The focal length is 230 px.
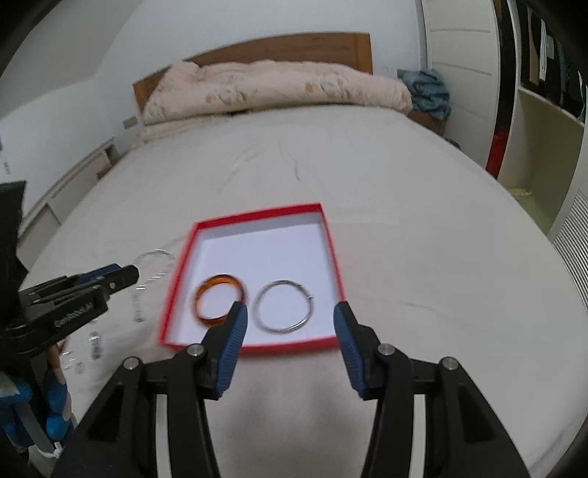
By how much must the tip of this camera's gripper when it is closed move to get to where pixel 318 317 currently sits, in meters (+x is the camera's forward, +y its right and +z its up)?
(0.111, 0.029, -0.040)

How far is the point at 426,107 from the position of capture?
107.9 centimetres

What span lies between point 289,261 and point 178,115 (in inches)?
52.09

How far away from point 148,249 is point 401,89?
1360 mm

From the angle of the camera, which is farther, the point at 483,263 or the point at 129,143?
the point at 129,143

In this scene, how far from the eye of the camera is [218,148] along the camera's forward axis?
0.722m

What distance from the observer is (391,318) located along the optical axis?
0.736 feet

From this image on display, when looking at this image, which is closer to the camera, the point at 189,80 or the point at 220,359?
the point at 220,359

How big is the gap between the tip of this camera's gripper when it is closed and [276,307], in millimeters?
133

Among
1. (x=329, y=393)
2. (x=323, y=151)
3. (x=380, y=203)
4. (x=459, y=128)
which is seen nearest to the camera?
(x=329, y=393)

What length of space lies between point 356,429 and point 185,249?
0.310 m

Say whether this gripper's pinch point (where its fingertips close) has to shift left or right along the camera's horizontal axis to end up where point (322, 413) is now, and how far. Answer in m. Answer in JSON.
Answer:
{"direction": "right", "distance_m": 0.028}

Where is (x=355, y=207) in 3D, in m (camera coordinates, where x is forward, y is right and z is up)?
(0.372, 0.110, 0.067)

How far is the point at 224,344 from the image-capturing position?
72 millimetres

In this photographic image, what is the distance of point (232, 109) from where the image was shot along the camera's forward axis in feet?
3.536

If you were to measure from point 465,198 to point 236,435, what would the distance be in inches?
21.53

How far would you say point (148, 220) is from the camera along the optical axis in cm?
44.5

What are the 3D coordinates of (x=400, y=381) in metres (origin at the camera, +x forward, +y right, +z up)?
(0.056, 0.034, -0.042)

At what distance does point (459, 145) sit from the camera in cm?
109.0

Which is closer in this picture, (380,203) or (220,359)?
(220,359)

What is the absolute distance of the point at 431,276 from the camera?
9.97 inches

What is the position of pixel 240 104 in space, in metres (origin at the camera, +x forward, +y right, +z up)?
(1.043, -0.280, 0.785)

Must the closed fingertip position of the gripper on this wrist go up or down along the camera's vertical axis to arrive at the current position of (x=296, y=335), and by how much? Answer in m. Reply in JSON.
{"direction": "down", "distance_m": 0.058}

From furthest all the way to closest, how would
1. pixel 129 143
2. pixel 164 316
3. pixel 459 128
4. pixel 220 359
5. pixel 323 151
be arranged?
1. pixel 129 143
2. pixel 459 128
3. pixel 323 151
4. pixel 164 316
5. pixel 220 359

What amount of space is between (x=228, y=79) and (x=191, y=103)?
279 millimetres

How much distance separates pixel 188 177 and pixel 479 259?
2.276 feet

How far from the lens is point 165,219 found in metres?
0.434
